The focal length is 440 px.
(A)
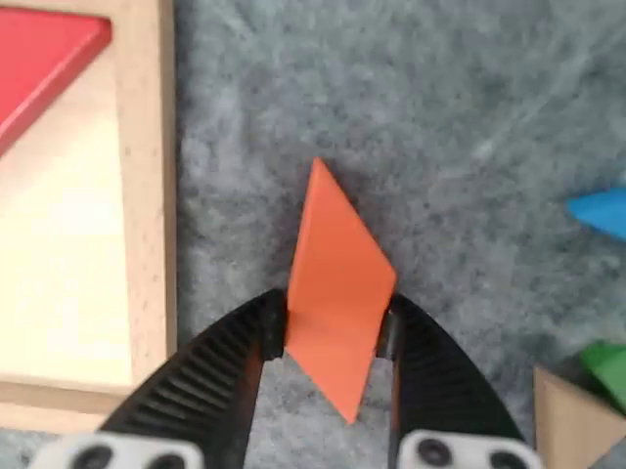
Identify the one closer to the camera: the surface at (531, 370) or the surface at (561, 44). The surface at (561, 44) is nearer.
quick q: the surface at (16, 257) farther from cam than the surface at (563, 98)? Yes
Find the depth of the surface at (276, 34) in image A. 9.7 centimeters.
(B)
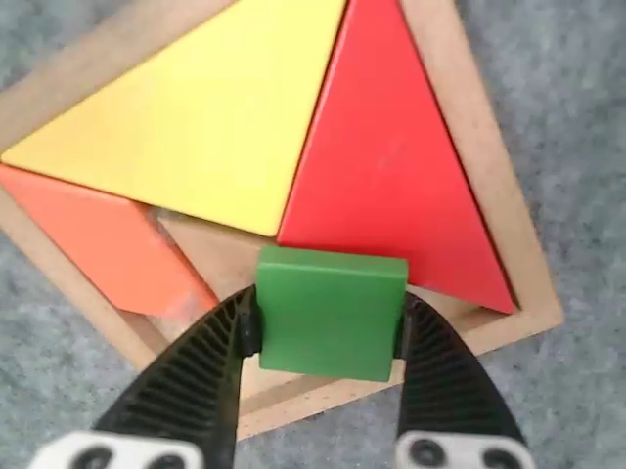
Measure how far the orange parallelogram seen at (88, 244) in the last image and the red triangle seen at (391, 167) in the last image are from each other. Roughly 8.3 centimeters in a straight line.
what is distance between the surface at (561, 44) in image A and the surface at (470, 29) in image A Looks like 1.9 centimeters.
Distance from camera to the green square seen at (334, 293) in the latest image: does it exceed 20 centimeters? No
